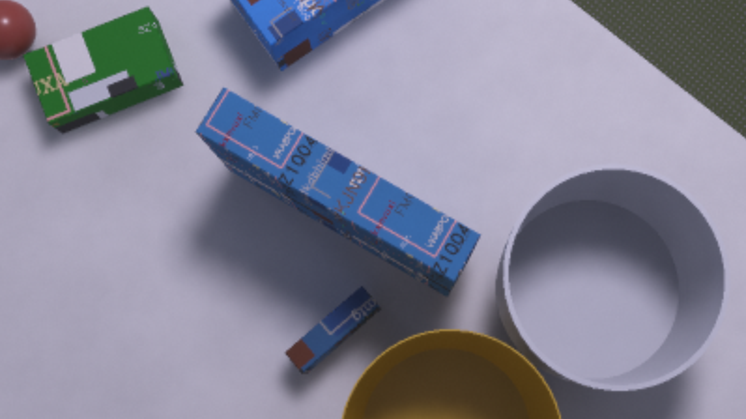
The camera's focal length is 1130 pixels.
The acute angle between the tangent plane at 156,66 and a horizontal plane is 1 degree.
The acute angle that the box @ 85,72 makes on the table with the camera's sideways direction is 22 degrees.
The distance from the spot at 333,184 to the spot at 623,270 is 23.1 cm.
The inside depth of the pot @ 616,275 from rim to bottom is 10.3 cm.
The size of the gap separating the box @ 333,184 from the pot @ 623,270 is 1.7 cm.
